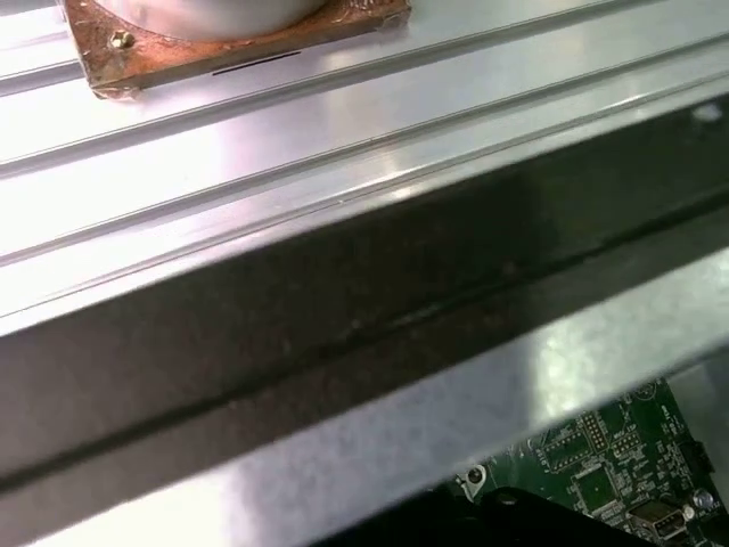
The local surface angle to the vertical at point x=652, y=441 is 89 degrees.
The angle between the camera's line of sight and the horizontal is 75 degrees.
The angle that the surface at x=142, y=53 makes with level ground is 3 degrees.
